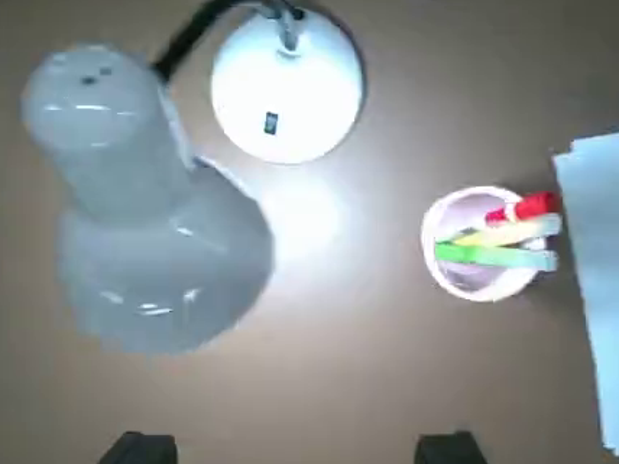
Depth to the point at (537, 424), please. Roughly is fine. Say it as you would aloud. Fifty-three centimetres.
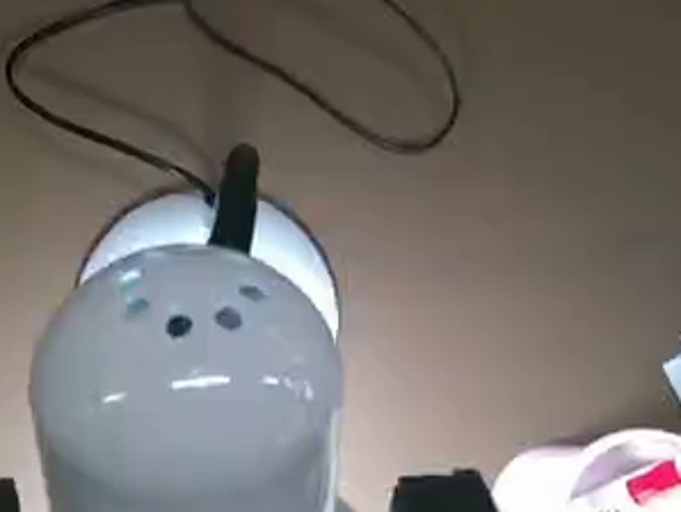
Depth to the point at (522, 360), please. Roughly is fine. Say it as you would aloud. Fifty centimetres.
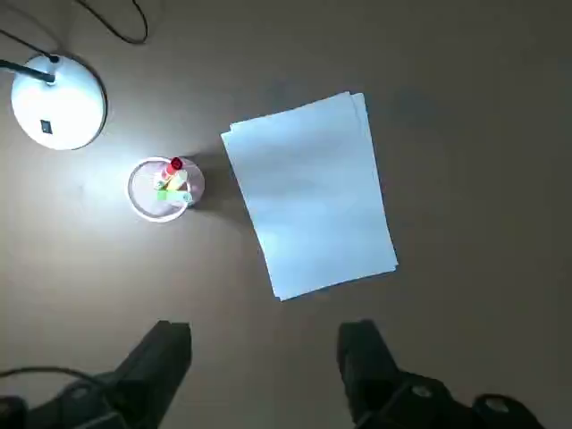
Depth to the point at (78, 80), please. Roughly is fine. Say it as you would aloud. Fifty-one centimetres.
